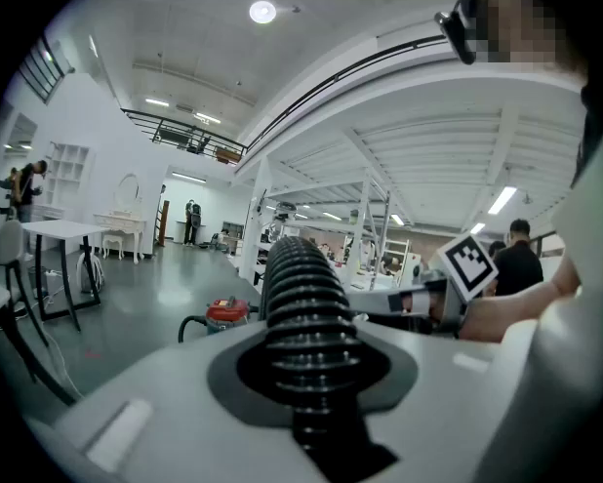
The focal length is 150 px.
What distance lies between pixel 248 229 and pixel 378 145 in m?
2.654

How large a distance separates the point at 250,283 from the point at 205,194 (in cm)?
457.5

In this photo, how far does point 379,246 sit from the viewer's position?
154.7cm

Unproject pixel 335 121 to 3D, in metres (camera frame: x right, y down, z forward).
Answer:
(0.392, -1.452, 1.468)

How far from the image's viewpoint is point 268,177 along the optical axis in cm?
277.9

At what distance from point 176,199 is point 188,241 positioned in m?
1.606

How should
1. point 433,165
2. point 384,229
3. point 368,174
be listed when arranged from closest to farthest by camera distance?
point 368,174, point 384,229, point 433,165

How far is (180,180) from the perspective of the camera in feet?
14.209

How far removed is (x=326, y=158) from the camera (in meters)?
2.766

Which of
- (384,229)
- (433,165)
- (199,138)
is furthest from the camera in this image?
(199,138)

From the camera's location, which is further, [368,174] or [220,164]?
[220,164]

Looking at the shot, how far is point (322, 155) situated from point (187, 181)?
16.419 ft

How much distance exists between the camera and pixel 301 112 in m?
1.688

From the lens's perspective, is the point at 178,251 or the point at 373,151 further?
the point at 178,251

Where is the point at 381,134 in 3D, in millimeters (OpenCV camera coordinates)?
(1119, -1549, 1677)

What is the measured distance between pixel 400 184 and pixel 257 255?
3.476m

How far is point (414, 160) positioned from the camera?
1.912 m

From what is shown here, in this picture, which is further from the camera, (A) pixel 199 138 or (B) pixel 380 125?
(A) pixel 199 138

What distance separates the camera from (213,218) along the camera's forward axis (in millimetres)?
5377

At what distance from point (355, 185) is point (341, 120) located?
3.020 feet

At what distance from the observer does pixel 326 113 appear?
143.7cm

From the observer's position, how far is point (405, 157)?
1.946 metres

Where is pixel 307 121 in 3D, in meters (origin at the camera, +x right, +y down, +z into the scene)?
(0.074, -1.644, 1.695)
